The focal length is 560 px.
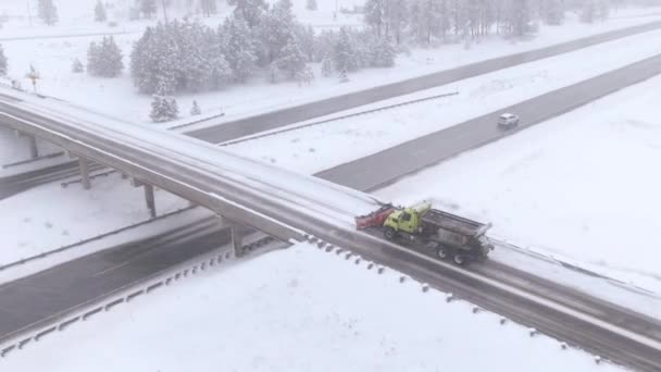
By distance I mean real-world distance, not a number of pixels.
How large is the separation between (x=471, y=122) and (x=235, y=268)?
125 ft

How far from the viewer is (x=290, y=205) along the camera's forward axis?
3541 cm

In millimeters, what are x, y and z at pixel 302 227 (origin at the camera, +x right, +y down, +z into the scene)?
(-1594, 2407, 32406)

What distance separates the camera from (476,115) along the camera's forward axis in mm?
63562

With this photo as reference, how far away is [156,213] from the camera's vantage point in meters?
44.5

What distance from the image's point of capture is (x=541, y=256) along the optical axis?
98.4 feet

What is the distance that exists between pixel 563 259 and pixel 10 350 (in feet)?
98.5

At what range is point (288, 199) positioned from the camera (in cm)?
3625

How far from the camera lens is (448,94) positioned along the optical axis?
7431cm

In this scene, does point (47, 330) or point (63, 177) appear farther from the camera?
point (63, 177)

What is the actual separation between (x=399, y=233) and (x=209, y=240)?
15.7 meters

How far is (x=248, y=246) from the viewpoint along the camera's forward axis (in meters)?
37.8

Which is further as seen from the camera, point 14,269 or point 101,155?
point 101,155

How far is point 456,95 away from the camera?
73.6m

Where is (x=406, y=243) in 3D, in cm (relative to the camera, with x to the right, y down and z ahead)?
(410, 310, 3059)

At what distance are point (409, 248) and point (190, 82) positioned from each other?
188ft

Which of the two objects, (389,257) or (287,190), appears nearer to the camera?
(389,257)

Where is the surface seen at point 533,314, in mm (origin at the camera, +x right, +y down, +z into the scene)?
(8876, 5640, 24672)

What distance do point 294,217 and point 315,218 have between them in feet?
4.34

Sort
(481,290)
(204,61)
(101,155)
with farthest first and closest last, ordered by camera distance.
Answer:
1. (204,61)
2. (101,155)
3. (481,290)

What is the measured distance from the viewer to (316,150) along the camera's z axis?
5362 centimetres

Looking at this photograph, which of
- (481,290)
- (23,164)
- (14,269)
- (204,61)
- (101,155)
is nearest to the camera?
(481,290)

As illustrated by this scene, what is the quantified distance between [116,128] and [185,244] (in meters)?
18.7
